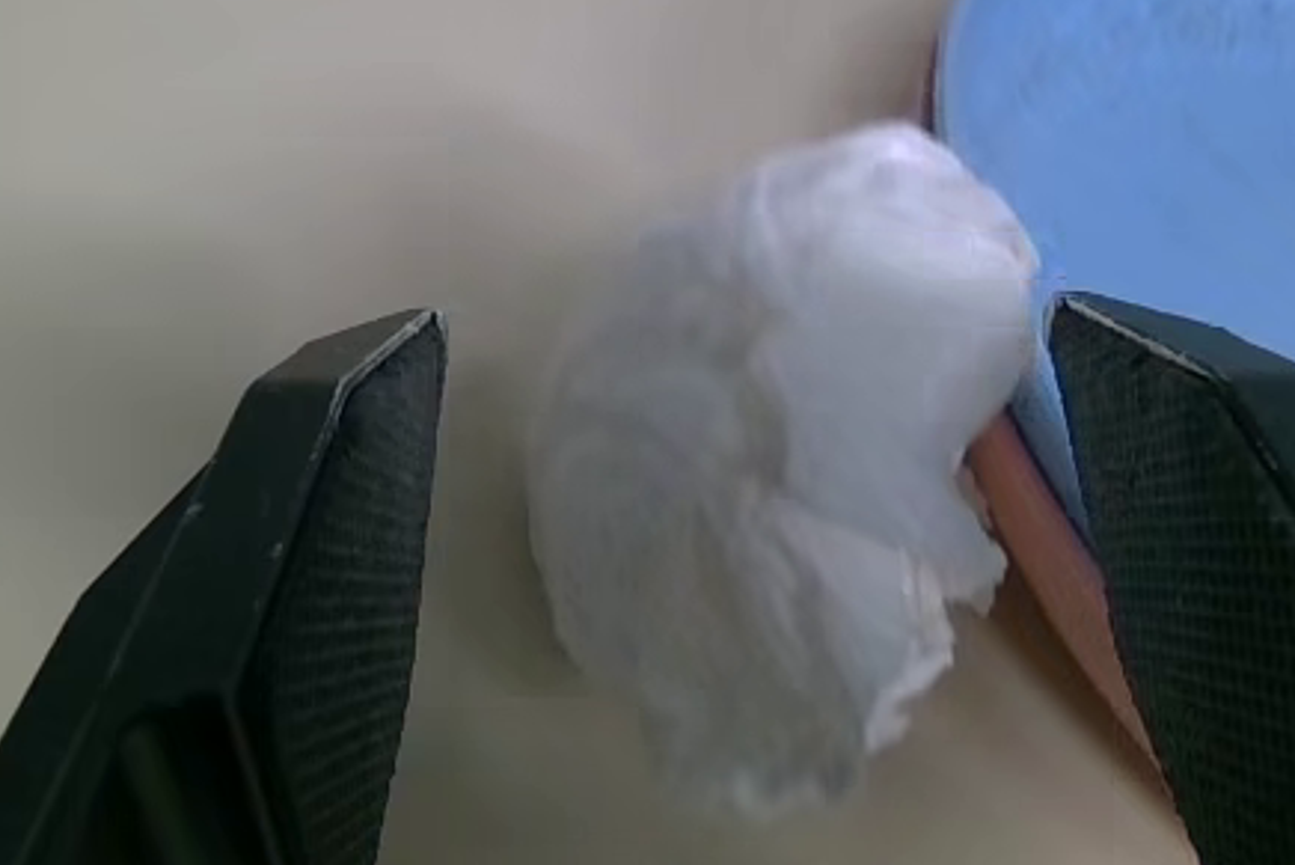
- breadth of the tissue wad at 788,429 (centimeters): 4.0
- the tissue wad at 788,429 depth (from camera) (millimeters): 93
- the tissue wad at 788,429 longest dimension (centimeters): 5.7
